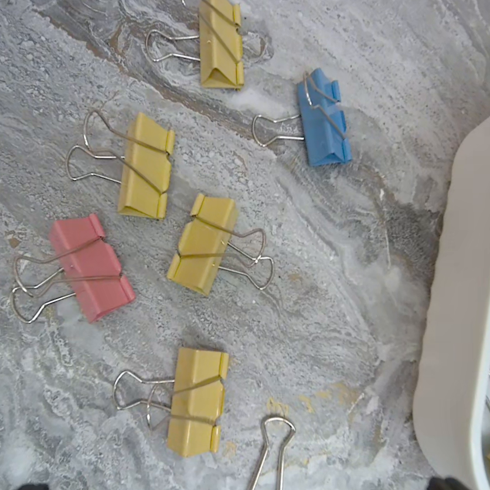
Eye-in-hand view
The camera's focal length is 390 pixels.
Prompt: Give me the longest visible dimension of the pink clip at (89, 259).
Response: 2.0 inches.

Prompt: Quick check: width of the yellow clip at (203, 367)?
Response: 1.1 inches.

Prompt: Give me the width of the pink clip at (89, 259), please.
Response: 1.1 inches.

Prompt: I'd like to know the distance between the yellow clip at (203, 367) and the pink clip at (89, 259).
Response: 3.1 inches.

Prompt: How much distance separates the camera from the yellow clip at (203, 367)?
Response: 8.2 inches.

